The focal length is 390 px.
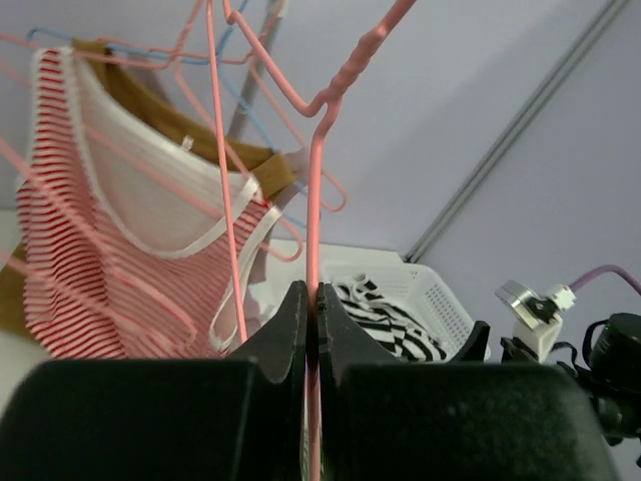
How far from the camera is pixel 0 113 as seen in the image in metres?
0.58

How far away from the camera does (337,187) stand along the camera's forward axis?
0.90 metres

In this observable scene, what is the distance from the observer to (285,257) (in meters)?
0.89

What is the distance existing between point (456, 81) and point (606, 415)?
2.944 ft

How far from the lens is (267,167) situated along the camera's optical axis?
0.47 metres

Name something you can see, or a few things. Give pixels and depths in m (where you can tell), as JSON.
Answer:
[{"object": "small white tag", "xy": [187, 145]}, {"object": "white basket", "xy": [441, 302], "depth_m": 0.932}, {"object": "pink hanger", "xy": [313, 191]}]

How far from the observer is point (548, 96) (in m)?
0.89

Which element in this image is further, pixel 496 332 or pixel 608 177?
pixel 496 332

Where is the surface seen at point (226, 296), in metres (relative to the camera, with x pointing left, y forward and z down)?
(0.107, 0.440, 0.058)

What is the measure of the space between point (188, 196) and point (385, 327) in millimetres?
498

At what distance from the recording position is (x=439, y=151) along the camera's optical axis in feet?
3.10

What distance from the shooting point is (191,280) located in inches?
18.05

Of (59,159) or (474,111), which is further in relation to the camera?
(474,111)

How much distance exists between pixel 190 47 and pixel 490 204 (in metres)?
0.79

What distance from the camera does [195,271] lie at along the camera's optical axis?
0.45 metres

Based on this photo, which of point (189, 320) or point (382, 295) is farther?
point (382, 295)

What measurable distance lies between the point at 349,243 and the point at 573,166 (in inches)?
21.87

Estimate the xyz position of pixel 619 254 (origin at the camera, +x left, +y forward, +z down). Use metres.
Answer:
(-0.581, 0.754, 0.019)
